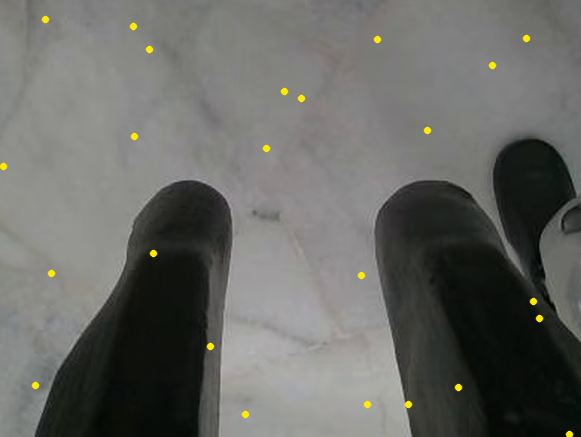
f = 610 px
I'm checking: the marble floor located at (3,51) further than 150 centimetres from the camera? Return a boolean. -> False
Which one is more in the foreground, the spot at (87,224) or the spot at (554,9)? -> The spot at (554,9).
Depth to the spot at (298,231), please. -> 64.5 centimetres.
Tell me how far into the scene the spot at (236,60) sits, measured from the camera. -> 63.0 centimetres.
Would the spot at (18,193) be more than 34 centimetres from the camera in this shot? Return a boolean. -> True
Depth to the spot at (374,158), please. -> 61.8 centimetres.
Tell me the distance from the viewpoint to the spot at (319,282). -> 64.9 centimetres.
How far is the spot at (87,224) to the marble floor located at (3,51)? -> 22.5 centimetres.
